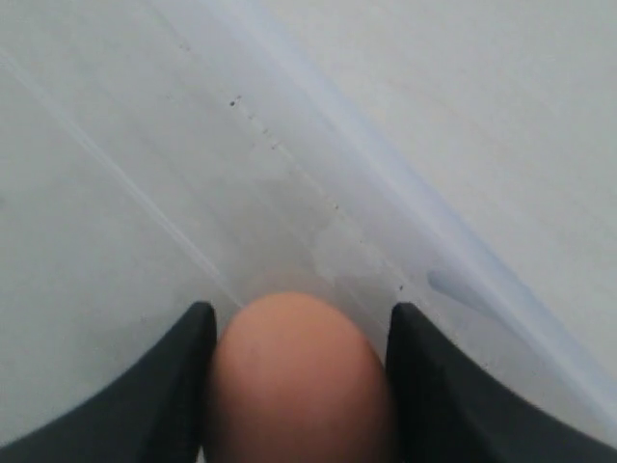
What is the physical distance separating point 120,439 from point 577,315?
0.433 feet

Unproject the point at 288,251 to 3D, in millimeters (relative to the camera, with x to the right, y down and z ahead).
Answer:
(-5, 11, 137)

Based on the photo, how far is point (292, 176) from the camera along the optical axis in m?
0.138

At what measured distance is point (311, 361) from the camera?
95mm

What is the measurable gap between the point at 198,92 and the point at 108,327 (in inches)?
2.79

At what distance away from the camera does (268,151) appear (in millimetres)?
138

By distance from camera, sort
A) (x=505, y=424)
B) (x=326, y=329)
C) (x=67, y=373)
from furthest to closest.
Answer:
(x=67, y=373), (x=326, y=329), (x=505, y=424)

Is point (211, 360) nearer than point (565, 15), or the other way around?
point (211, 360)

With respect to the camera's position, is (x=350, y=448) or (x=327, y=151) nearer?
(x=350, y=448)

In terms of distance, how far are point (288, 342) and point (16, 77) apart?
0.108 m

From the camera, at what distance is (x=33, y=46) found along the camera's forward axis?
13.5cm

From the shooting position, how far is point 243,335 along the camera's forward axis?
10.1 centimetres

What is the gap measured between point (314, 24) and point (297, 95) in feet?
0.073

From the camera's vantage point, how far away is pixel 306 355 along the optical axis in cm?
9.5

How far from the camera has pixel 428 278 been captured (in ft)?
0.462

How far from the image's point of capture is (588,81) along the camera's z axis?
147mm

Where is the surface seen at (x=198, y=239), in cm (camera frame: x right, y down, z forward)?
(-3.1, 0.8, 13.5)
